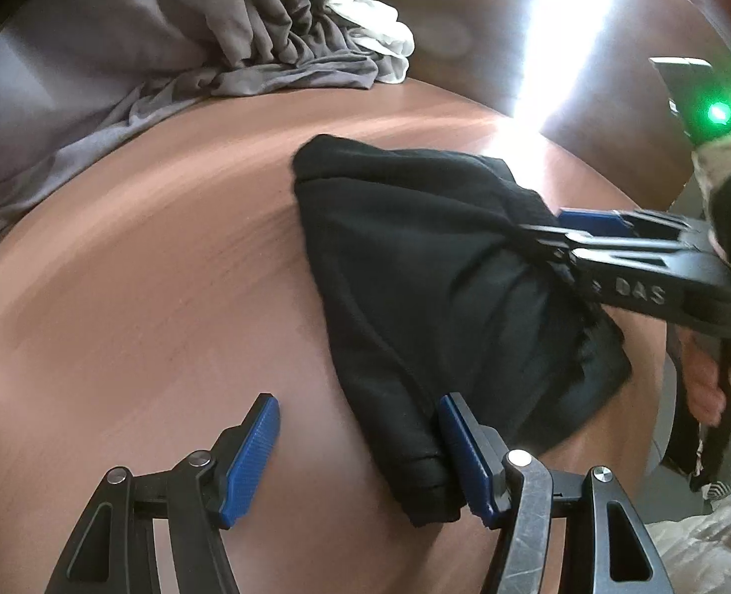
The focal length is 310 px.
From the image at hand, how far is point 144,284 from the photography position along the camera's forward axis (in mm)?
149

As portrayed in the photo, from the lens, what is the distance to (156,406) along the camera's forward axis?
11.1 centimetres

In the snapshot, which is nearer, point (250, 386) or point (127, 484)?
point (127, 484)

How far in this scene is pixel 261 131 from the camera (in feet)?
0.851

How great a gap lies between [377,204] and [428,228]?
0.029 metres

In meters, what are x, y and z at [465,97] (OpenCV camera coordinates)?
(0.161, -0.325, 0.400)

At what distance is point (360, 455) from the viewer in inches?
4.33

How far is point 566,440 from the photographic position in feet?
0.381

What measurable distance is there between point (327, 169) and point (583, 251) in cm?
14.3

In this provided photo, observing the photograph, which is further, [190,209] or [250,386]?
[190,209]

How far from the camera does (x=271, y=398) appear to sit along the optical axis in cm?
10.8

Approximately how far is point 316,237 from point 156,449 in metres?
0.131

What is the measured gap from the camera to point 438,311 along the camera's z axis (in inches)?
5.29

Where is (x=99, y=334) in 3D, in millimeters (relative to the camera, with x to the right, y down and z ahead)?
(-153, 18, 126)

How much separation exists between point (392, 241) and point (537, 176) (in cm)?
22.3

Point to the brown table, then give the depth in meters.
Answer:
(137,281), 0.149 meters

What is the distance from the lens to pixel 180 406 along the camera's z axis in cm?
11.3

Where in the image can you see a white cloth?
(376, 21)
